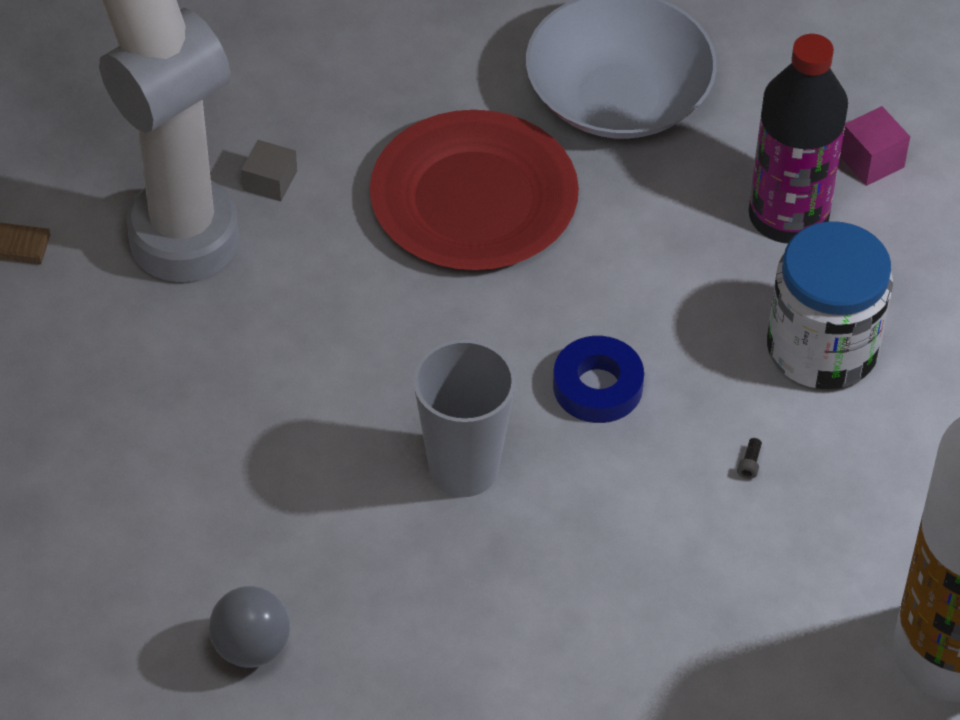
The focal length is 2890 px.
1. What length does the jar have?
roughly 0.4 ft
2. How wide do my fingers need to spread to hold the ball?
roughly 0.2 ft
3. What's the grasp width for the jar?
roughly 0.3 ft
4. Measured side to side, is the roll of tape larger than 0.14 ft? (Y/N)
Y
